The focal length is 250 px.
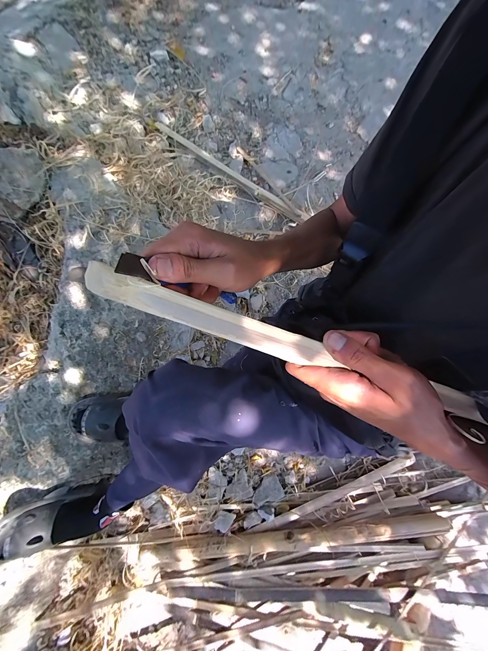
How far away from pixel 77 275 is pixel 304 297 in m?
0.713

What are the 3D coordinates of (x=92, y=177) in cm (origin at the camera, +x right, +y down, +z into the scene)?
(-53.5, -51.7, 88.7)

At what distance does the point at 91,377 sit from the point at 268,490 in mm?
661

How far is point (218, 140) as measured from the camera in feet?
3.566

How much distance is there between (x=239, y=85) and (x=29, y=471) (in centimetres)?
174.1

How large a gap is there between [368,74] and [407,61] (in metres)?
0.238

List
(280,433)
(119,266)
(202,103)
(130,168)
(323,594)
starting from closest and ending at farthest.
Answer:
1. (119,266)
2. (280,433)
3. (323,594)
4. (130,168)
5. (202,103)

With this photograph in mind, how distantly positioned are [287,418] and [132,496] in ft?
1.709

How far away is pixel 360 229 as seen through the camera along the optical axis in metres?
0.307

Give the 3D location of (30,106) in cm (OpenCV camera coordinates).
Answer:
(-76.6, -78.2, 91.1)

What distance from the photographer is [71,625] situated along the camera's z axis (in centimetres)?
71.5

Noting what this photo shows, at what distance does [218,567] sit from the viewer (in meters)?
0.706

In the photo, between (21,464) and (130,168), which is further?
(130,168)

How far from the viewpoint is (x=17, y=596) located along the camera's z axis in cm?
65.9

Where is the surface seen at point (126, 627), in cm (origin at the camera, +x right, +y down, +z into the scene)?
(-36.1, 93.1, 71.5)

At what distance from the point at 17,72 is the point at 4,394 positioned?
1.145m

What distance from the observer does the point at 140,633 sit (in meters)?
0.714

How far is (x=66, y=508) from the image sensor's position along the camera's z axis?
0.678 m

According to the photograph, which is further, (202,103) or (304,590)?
(202,103)

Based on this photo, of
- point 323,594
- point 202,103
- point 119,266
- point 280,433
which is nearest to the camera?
point 119,266

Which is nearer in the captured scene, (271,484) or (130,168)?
(271,484)

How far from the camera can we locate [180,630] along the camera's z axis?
2.342 feet

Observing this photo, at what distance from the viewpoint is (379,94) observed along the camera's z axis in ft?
3.947
